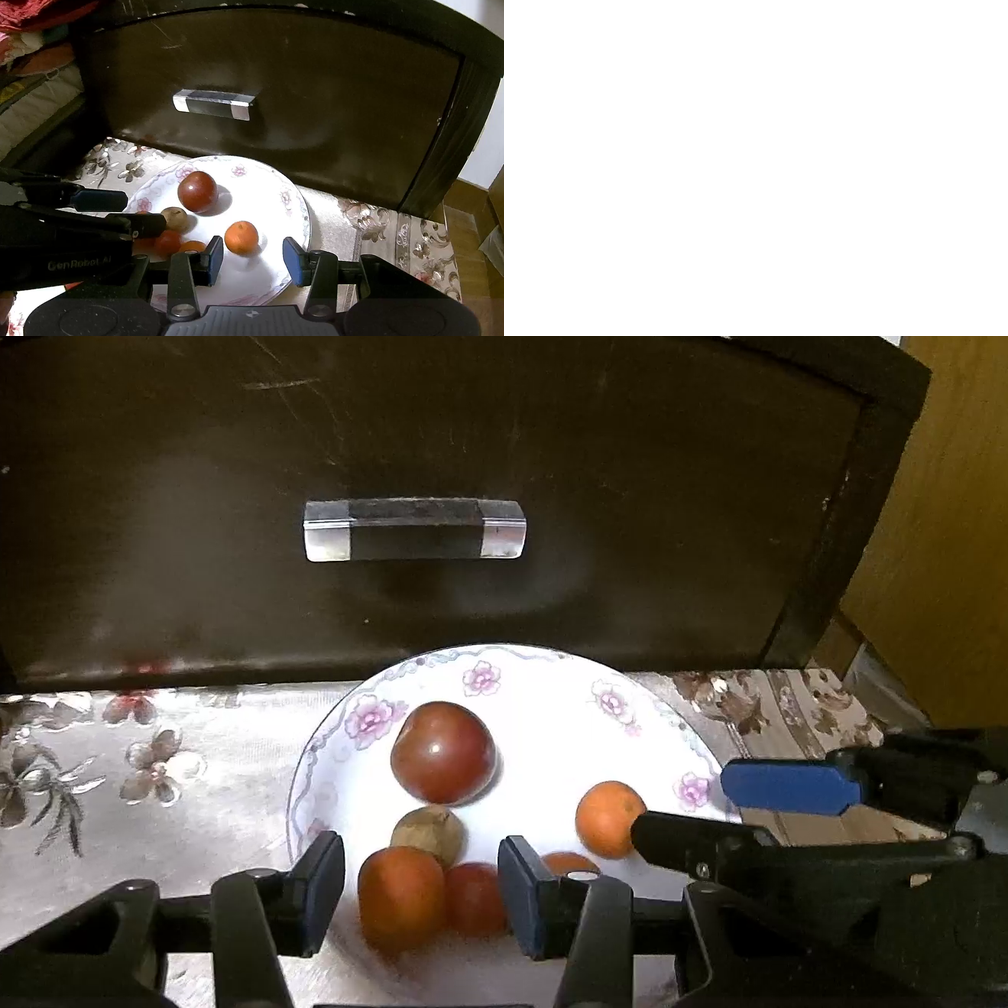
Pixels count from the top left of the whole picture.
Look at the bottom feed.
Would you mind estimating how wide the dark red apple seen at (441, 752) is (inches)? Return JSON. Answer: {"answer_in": 1.6}
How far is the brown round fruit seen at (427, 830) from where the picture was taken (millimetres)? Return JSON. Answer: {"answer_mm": 204}
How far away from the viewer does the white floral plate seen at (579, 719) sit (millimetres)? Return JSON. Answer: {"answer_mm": 264}
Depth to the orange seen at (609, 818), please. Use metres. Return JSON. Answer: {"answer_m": 0.210}
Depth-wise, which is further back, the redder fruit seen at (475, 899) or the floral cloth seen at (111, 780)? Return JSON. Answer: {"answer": "floral cloth"}
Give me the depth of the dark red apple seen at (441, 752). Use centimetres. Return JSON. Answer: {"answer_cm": 21.8}
